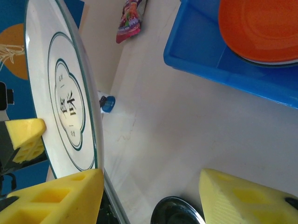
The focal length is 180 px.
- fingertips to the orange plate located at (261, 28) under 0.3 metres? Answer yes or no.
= Yes
